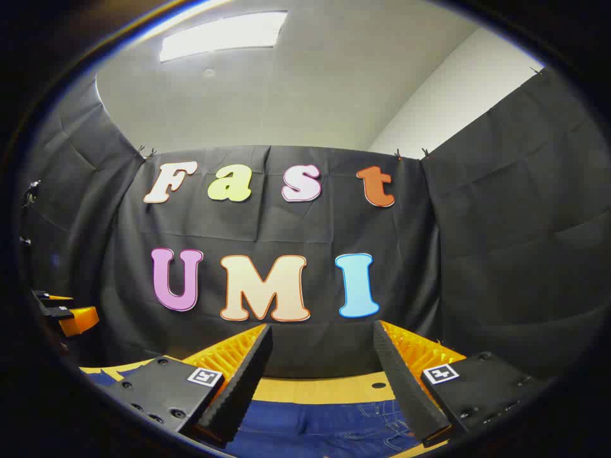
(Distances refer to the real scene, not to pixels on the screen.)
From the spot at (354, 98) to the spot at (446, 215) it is 138.9 cm.
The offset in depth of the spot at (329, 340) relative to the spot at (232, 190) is -11.1 cm.
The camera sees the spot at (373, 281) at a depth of 74.8 cm.
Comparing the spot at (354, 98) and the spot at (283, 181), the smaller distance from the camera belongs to the spot at (283, 181).
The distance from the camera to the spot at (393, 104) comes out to 135.7 cm.
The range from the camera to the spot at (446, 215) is 74.4 cm.
